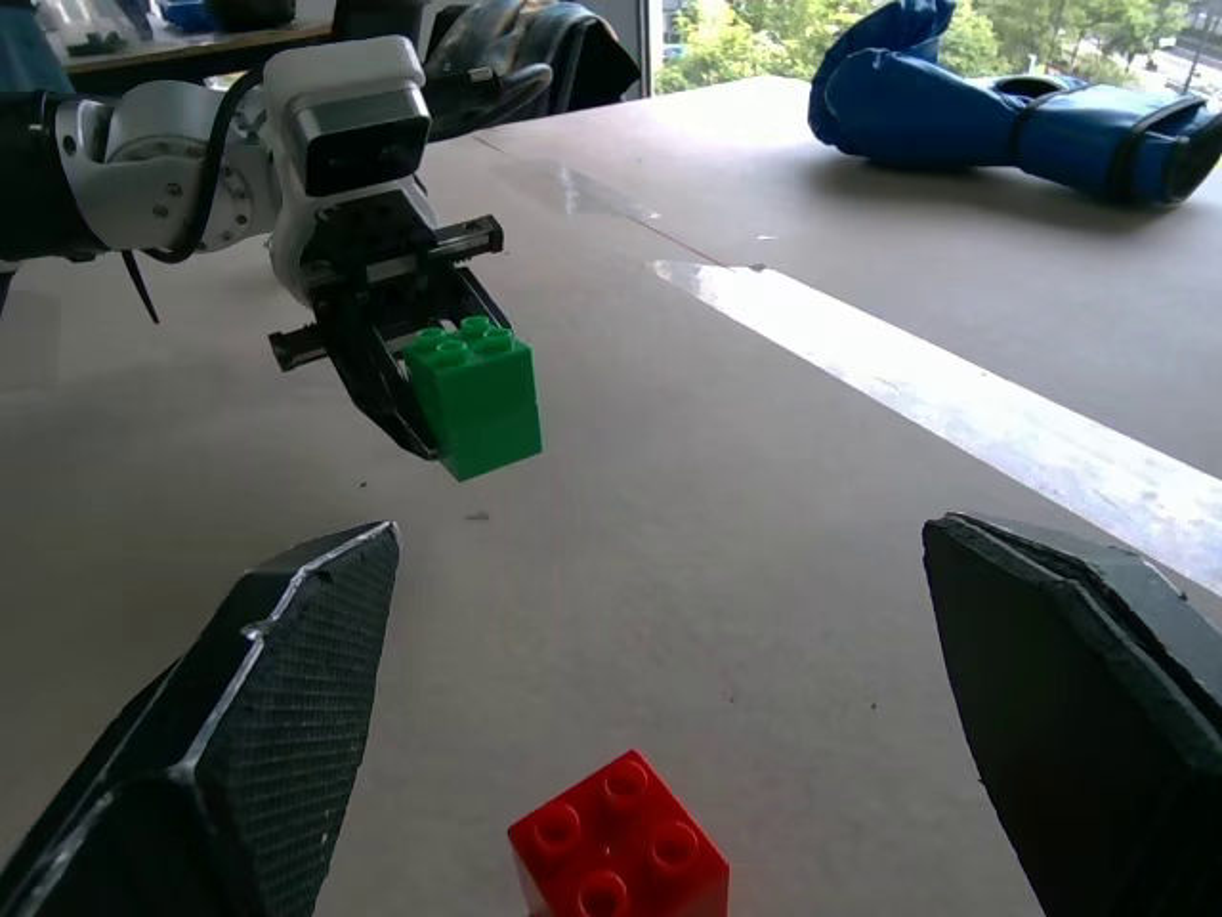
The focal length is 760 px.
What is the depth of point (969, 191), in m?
0.513
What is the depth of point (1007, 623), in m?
0.078
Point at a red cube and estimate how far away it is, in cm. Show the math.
Pixel: (621, 849)
Edges: (508, 833), (703, 833)
Apparent size = 703 - 508 = 195 px
True size ≈ 3.7 cm
Distance from the camera = focal length * true size / apparent size = 760 * 3.7 / 195 = 14.4 cm
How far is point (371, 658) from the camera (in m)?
0.091
